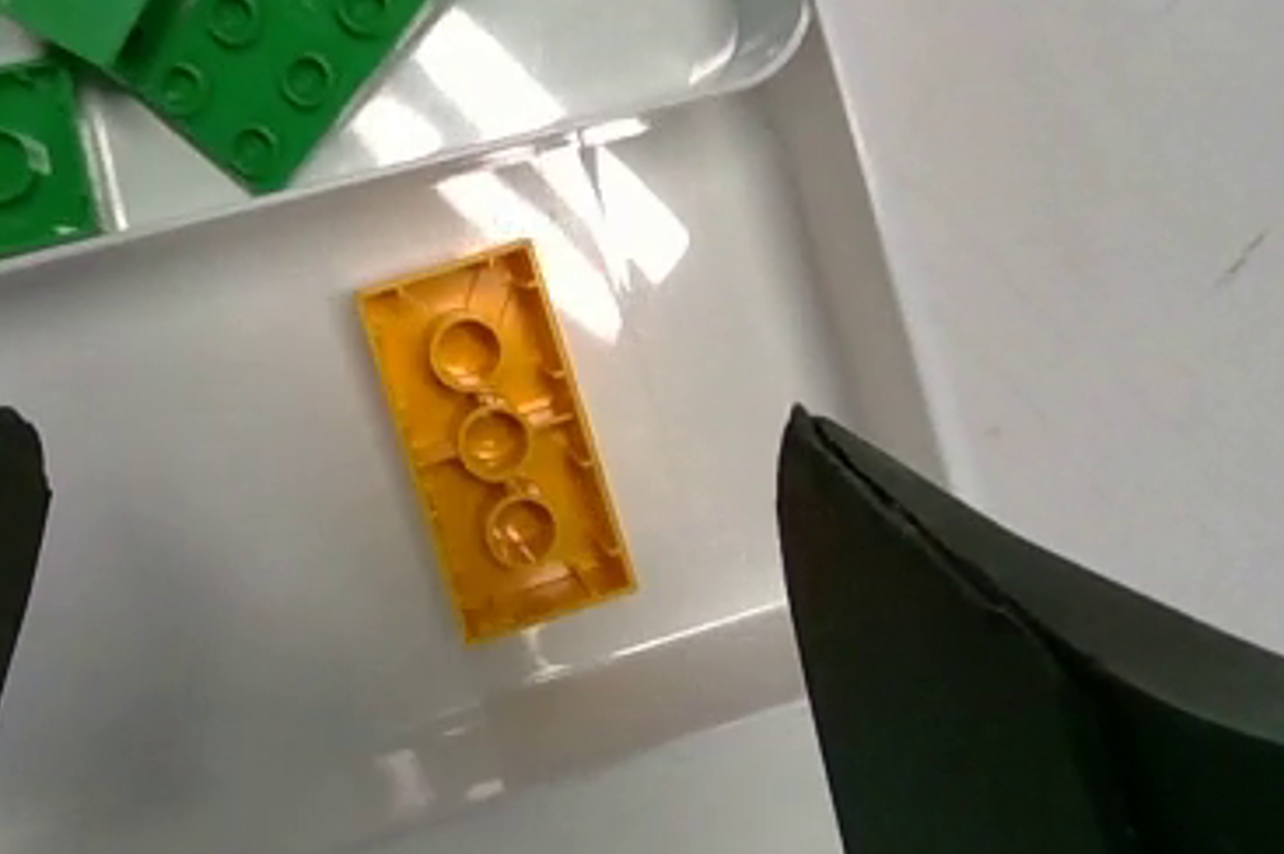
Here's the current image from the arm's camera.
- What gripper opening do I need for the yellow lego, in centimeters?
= 3.1
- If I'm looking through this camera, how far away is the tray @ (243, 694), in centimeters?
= 25.3
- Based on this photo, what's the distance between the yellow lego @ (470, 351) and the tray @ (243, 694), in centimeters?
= 7.8
